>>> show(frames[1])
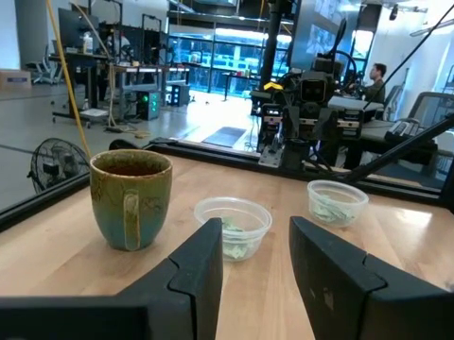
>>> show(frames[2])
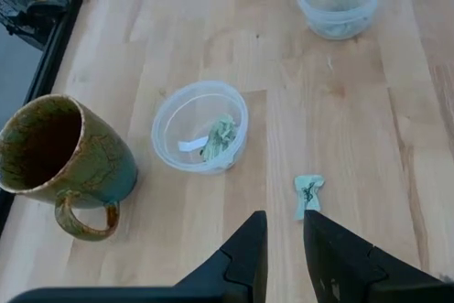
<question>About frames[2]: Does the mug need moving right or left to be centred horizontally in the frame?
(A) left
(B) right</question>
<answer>(B) right</answer>
